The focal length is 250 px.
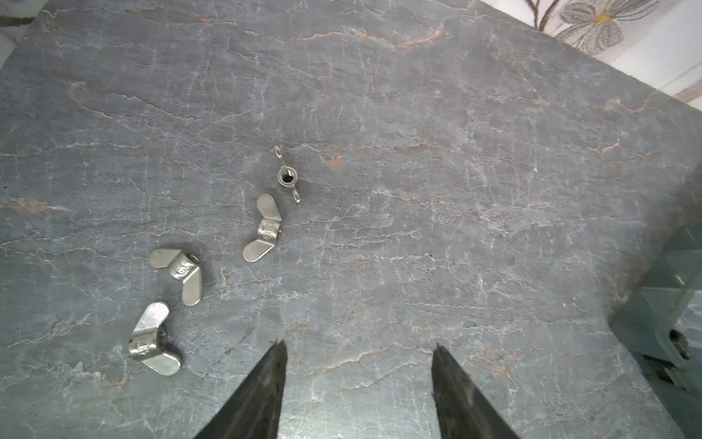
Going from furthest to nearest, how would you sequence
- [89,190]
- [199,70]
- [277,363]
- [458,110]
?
[458,110] → [199,70] → [89,190] → [277,363]

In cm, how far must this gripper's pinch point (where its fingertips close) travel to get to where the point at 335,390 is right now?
14.8

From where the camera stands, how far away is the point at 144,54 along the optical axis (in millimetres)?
228

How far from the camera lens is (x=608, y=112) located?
34.0 cm

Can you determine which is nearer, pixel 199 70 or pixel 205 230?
pixel 205 230

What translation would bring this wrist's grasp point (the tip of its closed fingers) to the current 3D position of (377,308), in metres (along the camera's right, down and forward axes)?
(0.018, 0.030, 0.136)

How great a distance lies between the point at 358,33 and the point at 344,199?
0.18 meters

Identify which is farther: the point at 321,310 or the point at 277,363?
the point at 321,310

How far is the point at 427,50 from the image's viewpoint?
29.5cm

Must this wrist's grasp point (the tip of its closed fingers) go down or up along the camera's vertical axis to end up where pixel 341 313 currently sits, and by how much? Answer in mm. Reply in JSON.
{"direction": "down", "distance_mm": 31}

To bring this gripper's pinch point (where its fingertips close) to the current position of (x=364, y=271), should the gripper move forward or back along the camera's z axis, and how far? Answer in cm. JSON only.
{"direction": "forward", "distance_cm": 13.9}

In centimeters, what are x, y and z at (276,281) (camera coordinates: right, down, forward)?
(-7.3, 5.3, 21.7)

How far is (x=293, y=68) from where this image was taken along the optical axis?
25.6cm

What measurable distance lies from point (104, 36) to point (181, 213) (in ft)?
0.56

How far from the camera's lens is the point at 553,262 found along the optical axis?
278 millimetres

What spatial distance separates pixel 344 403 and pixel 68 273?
0.24 metres

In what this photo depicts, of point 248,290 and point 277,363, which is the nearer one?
point 277,363

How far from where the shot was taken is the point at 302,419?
0.664 ft

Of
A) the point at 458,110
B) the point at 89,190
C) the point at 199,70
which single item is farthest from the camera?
the point at 458,110

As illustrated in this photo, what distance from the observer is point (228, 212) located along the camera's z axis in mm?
218

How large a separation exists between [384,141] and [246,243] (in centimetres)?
16.5

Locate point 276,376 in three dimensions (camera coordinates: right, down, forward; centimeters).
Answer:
(-2.8, 5.0, 8.2)

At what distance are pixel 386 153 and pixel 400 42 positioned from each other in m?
0.13

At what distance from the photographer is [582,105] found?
0.33 metres

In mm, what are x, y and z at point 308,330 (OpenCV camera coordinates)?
(-45, 93, 215)

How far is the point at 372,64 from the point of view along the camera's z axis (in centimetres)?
27.6

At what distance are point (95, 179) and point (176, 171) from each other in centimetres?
5.9
